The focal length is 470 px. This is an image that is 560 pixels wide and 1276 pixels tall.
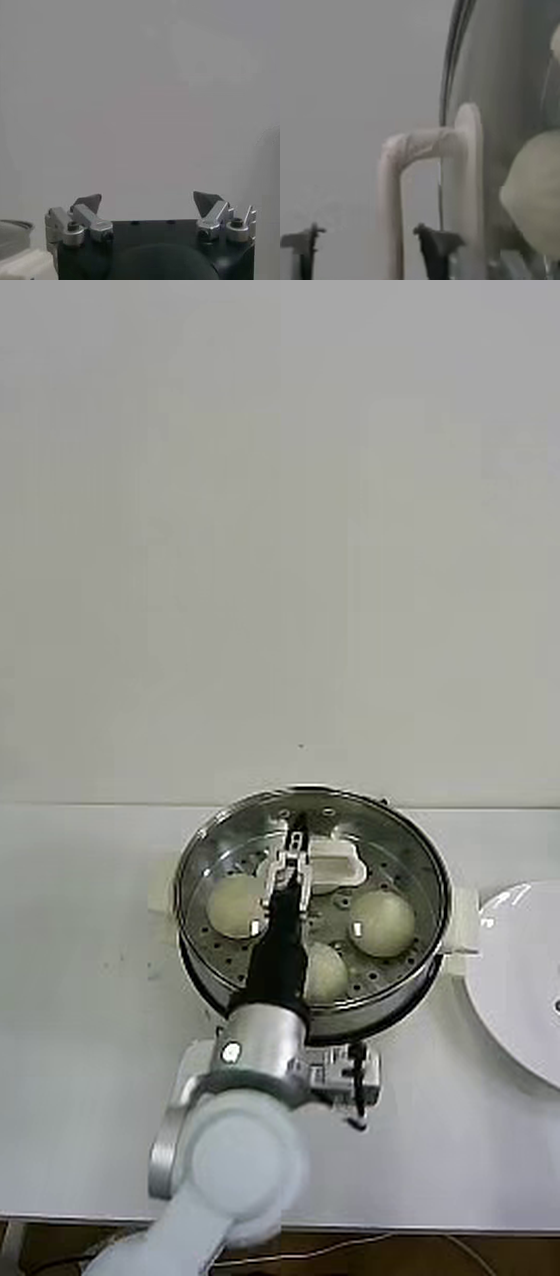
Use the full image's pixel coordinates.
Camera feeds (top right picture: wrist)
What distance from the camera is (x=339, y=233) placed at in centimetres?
51.8

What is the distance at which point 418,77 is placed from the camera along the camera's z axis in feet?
1.807

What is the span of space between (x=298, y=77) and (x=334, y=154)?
0.095m

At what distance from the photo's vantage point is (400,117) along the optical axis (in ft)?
1.785

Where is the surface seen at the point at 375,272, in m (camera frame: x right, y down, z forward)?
(-0.051, 0.148, 0.527)

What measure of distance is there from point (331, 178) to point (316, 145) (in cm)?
4.1

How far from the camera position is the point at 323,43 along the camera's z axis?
1.684 ft

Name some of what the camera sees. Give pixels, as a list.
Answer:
- handle [393,198]

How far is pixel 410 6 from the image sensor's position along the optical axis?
1.730ft

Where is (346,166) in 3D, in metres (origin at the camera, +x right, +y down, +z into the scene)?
(-0.085, 0.030, 0.523)

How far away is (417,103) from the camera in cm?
55.0

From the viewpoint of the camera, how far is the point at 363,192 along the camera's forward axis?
0.528 meters

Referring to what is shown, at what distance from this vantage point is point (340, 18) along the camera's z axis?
1.674 feet
